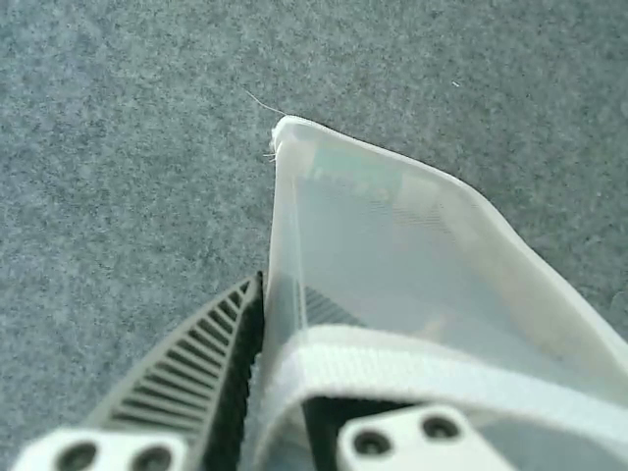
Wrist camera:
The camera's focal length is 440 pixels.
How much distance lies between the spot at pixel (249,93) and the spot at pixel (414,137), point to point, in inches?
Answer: 4.3
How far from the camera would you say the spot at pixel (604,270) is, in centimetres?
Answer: 31.6
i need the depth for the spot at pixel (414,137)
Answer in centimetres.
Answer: 29.0
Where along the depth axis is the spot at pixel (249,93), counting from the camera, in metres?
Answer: 0.271
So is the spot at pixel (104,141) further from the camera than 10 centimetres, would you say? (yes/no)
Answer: yes
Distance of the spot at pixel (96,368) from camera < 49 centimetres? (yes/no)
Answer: yes
